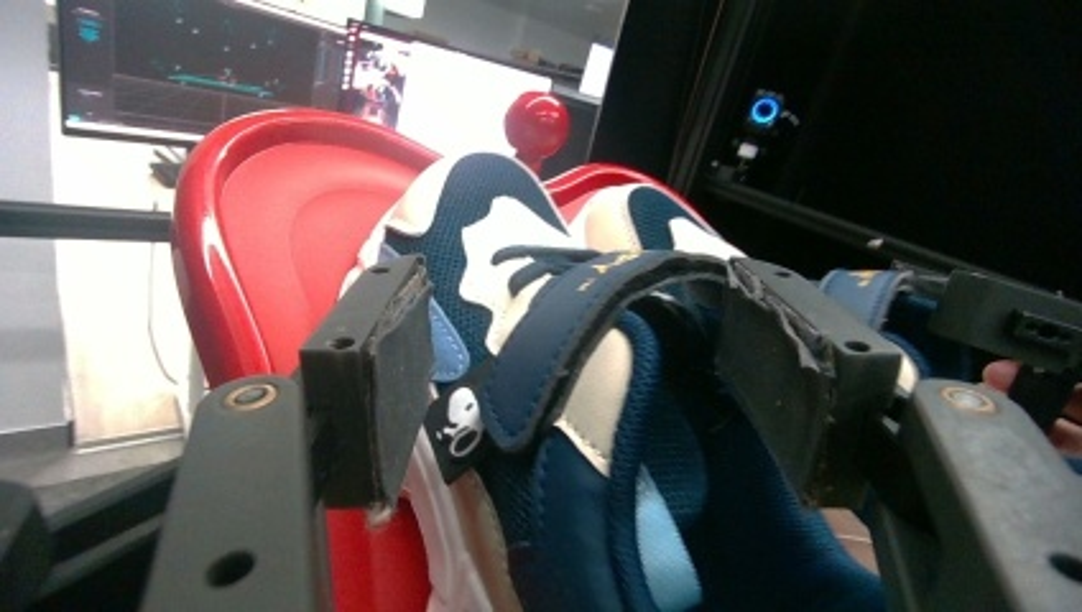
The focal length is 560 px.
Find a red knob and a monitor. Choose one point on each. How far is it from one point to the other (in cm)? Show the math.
Red knob: pixel (539, 121), depth ≈ 25.9 cm
Monitor: pixel (174, 65), depth ≈ 121.5 cm
Offset across the image ≈ 92.6 cm
Depth offset = 121.5 - 25.9 = 95.6 cm
Straight-line distance = √(offset across the image² + depth offset²) = √(92.6² + 95.6²) = 133.1 cm
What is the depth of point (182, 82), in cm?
124.0
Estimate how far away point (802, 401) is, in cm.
8.1
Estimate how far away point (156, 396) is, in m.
1.637
